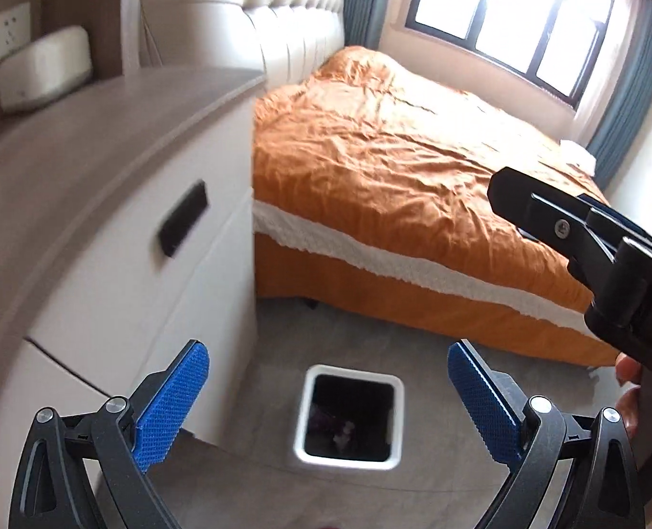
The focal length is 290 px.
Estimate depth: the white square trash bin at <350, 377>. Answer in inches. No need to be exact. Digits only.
23
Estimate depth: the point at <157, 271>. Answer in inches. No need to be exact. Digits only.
9
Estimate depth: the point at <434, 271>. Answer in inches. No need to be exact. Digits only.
26
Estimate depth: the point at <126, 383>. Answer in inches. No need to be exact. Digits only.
8
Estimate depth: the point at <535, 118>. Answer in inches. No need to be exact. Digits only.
69
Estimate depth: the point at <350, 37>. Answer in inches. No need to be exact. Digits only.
64
